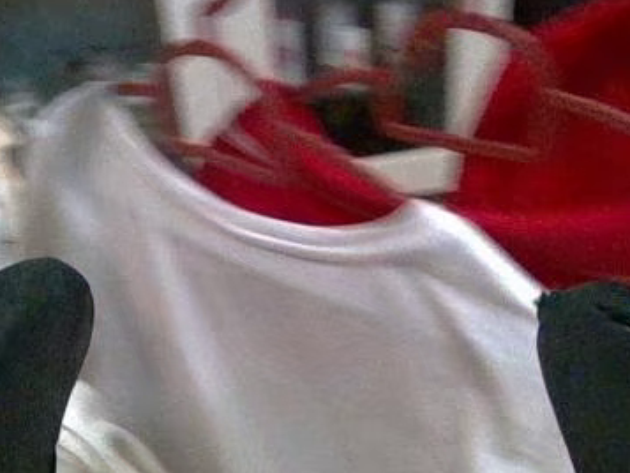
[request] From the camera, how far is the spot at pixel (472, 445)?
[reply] Approximately 28.2 centimetres
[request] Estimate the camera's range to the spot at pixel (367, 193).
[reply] Approximately 28.8 centimetres
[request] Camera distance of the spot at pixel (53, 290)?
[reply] Approximately 8.5 centimetres
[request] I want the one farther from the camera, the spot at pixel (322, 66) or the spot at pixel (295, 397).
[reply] The spot at pixel (322, 66)
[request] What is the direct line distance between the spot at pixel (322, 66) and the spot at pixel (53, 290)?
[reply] Approximately 88.5 centimetres
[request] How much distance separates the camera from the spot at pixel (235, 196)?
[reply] Approximately 34.6 centimetres
